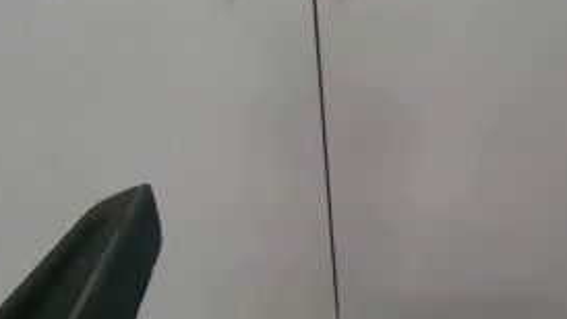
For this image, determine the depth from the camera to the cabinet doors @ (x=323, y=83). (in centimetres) about 57.4 centimetres
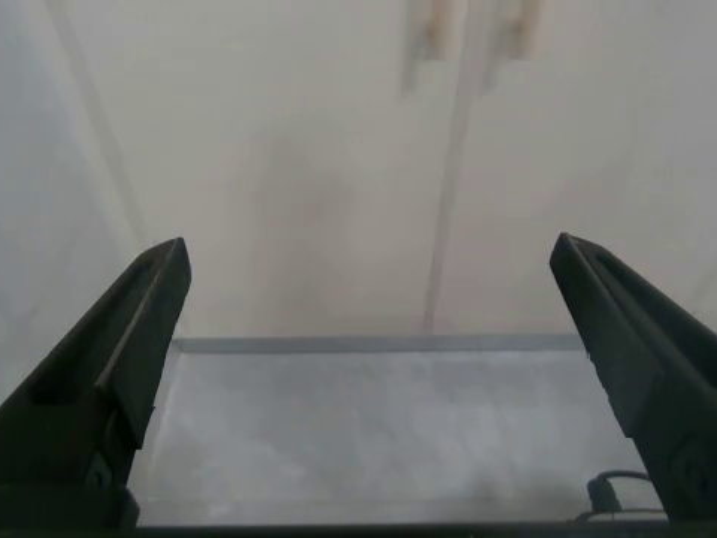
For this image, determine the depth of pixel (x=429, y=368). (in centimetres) about 89.1 centimetres
